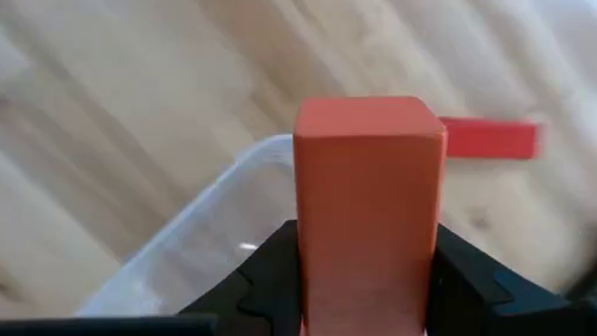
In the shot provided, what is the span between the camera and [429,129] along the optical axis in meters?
0.073

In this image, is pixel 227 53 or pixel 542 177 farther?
pixel 542 177

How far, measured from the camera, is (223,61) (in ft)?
0.751

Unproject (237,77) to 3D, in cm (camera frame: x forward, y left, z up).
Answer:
(23.1, 3.6, 5.3)

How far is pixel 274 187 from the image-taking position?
23.9cm

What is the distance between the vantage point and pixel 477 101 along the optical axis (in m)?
0.261

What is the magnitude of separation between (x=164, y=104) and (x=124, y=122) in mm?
24

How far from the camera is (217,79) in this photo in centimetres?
22.9

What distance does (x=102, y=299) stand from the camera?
0.227 m

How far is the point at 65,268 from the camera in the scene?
0.728ft

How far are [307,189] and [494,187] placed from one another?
237 millimetres

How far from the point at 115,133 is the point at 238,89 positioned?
73 mm

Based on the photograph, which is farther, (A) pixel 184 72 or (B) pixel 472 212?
(B) pixel 472 212

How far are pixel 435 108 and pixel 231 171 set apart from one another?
14.0 cm

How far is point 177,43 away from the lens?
22.4 cm

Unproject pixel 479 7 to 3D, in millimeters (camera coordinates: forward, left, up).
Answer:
(256, -123, 109)

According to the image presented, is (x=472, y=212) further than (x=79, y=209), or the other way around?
(x=472, y=212)

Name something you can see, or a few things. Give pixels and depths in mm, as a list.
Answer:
- orange-coral block (369, 217): 78 mm
- red block (488, 139): 249 mm
